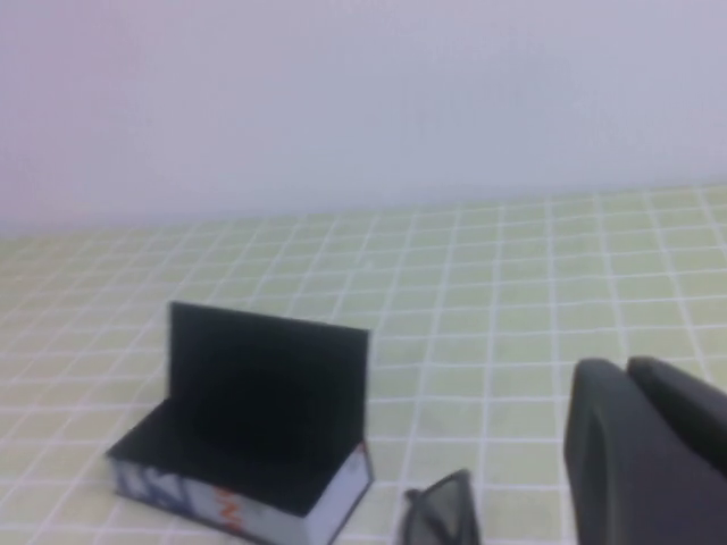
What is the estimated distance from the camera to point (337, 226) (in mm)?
751

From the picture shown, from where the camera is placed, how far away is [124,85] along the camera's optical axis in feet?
2.60

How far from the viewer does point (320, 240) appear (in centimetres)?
73.1

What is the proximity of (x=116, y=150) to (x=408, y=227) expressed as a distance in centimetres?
38.4

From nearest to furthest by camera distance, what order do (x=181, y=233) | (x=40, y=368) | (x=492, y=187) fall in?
(x=40, y=368), (x=492, y=187), (x=181, y=233)

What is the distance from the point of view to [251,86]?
0.76 metres

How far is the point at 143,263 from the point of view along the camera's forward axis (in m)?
0.77

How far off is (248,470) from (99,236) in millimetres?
545

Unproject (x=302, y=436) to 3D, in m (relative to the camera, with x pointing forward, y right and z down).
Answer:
(0.416, -0.031, 0.095)

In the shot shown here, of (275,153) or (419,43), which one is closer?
(419,43)

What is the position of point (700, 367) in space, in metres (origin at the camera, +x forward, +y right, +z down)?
(0.457, 0.230, 0.058)

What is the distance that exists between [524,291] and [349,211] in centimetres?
27.2

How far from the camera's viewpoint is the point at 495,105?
2.297 feet

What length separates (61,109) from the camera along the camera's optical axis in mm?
829

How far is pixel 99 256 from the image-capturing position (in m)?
0.81

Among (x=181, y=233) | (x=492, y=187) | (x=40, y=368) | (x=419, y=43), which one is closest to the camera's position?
(x=40, y=368)

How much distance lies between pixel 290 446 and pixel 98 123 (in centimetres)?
56.9

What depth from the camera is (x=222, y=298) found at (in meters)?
0.67

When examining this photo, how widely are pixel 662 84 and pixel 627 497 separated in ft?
2.18

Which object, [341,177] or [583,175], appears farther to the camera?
[341,177]

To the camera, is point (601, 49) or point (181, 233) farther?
point (181, 233)

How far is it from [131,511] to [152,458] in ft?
0.14

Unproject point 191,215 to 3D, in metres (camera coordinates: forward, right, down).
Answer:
(0.861, -0.204, -0.082)
